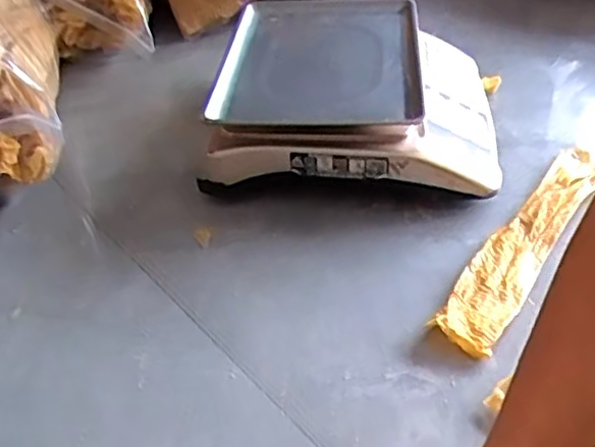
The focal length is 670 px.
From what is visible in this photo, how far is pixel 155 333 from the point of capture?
0.641 metres

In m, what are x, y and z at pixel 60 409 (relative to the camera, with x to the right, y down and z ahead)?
(-0.201, 0.158, 0.581)

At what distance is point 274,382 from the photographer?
1.925ft

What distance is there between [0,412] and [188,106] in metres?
0.570

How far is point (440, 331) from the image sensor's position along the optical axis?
23.96 inches

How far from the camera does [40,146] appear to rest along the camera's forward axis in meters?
0.787

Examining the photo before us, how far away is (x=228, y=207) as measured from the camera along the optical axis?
76.9 cm

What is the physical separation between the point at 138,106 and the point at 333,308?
0.512m

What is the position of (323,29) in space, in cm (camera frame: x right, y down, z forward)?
(3.6, -26.4, 90.8)

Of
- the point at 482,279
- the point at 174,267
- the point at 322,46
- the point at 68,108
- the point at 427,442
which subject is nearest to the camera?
the point at 427,442

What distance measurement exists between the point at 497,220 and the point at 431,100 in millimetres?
171

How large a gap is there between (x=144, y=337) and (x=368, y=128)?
312mm

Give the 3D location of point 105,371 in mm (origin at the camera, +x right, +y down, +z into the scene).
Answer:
(-172, 132, 611)

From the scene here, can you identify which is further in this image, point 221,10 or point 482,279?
point 221,10

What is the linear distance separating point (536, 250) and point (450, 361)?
0.169 m

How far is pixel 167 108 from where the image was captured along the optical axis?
40.48 inches

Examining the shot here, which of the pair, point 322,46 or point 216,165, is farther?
point 322,46

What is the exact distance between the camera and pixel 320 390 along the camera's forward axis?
22.66 inches

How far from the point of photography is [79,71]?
1.106 meters

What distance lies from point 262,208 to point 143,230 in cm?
14.7

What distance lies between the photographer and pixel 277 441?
0.543 meters

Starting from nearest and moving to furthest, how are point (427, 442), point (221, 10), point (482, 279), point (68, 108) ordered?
point (427, 442) < point (482, 279) < point (68, 108) < point (221, 10)

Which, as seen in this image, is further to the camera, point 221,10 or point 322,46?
point 221,10
